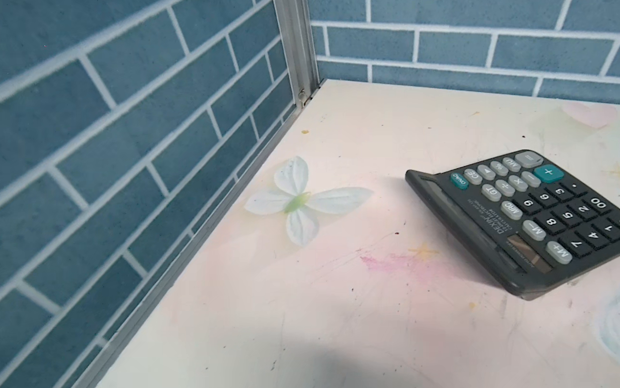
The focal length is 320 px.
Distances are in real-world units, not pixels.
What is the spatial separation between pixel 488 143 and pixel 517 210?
12.0cm

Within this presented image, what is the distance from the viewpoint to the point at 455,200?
234 mm

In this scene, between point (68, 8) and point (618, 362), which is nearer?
point (618, 362)

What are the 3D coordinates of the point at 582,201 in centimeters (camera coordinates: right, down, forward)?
(21.1, 0.5, 22.6)

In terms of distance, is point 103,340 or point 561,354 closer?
point 561,354

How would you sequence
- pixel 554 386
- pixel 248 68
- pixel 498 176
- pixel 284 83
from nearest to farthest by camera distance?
pixel 554 386
pixel 498 176
pixel 248 68
pixel 284 83

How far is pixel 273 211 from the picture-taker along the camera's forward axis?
30.7 centimetres

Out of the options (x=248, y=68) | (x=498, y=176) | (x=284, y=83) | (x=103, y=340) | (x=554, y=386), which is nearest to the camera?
(x=554, y=386)

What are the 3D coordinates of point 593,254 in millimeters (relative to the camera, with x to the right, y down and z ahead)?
(190, 36, 189)

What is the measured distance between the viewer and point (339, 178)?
1.058 feet

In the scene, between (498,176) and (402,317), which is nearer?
(402,317)

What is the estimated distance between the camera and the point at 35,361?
245mm

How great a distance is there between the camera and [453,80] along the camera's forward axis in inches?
17.13

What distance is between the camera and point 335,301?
22.4 cm

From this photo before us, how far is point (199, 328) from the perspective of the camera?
233mm

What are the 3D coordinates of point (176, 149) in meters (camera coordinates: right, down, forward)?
(-0.128, -0.037, 0.348)

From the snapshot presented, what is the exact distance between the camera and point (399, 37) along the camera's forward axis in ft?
1.44

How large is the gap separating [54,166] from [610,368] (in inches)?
15.09

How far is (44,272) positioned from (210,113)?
0.668 feet

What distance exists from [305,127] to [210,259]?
0.630ft

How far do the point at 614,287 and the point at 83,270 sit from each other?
399 mm

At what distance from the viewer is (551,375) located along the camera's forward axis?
0.16 metres

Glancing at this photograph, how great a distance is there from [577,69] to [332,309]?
0.39m
